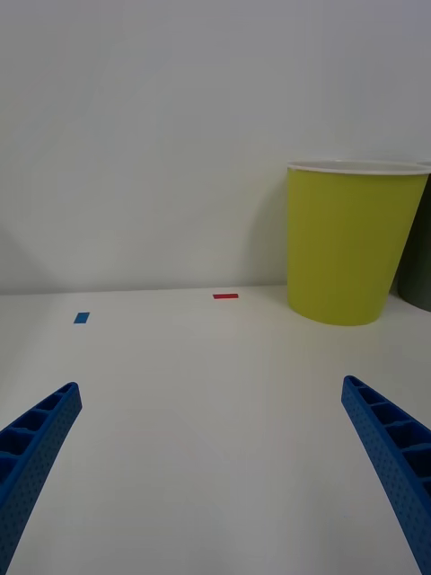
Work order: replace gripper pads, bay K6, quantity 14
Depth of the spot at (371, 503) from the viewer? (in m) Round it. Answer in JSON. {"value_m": 0.27}
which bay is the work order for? Bay K6
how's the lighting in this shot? Dim, soft and fairly even
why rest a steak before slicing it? Resting lets the juices settle back into the meat so less runs out when you cut it.
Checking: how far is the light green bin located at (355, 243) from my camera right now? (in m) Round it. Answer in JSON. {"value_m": 0.47}
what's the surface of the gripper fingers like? They have a fine textured pattern on the inner faces and ribbed openings along the sides.
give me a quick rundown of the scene A white surface meets a plain pale wall, with a yellow-green tapered container standing at the right and a darker one partly hidden behind it. Two small flat marks, one blue and one red, sit near the back of the surface. Two blue gripper fingers reach in from the lower left and right edges.
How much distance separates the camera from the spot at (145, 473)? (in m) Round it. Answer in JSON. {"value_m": 0.29}
